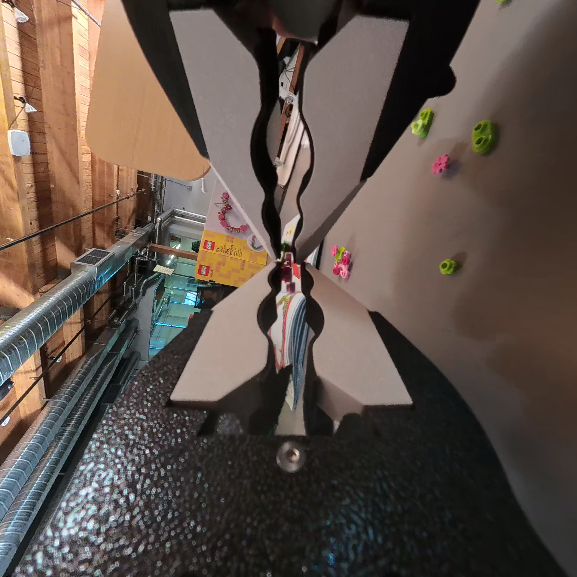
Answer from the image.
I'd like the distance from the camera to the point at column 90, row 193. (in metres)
4.683 m
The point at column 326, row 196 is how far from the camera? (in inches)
3.9 in
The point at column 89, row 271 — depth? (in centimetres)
375.4 cm
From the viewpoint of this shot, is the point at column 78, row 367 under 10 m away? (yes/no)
Yes
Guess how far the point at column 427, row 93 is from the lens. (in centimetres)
6.9 cm
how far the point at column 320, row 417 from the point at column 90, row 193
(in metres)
6.227 m
